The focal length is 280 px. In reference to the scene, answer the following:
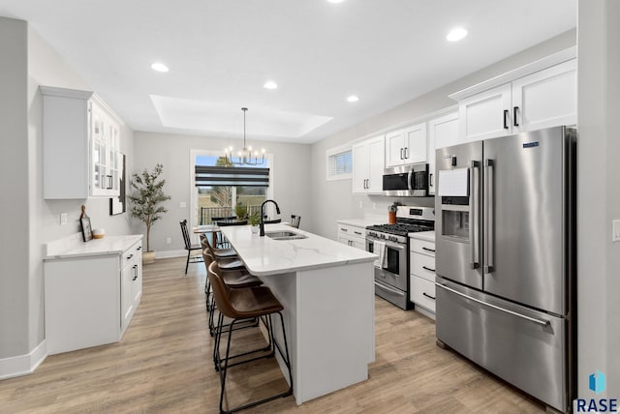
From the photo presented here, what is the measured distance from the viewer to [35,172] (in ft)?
7.59

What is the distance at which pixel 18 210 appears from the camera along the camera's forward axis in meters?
2.19

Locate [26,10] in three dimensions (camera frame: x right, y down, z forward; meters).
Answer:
(-2.12, -1.47, 2.11)

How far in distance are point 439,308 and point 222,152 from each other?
18.5ft

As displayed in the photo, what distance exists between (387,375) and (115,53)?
3.81 m

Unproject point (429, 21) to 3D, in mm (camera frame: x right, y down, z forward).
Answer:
(962, -1492, 2268)

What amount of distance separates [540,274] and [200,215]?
634 centimetres

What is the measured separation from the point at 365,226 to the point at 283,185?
11.7 ft

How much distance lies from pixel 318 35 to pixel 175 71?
1.72 meters

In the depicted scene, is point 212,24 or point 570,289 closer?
point 570,289

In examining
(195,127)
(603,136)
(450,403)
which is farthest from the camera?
(195,127)

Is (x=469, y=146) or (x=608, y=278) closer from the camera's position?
(x=608, y=278)

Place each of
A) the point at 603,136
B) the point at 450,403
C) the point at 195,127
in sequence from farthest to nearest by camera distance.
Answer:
the point at 195,127 > the point at 450,403 > the point at 603,136

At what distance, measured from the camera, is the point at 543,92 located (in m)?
2.23

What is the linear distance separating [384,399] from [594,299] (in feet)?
4.52

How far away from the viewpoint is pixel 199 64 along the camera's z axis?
302cm

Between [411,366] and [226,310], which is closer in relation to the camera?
[226,310]

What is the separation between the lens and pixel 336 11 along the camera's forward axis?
2.15 metres

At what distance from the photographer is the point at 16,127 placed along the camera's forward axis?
219cm

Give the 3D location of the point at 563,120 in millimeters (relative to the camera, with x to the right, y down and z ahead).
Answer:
(1916, -656, 2133)

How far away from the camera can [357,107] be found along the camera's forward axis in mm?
4523

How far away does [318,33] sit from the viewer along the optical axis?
245cm

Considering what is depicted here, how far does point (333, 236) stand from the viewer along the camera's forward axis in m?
6.62
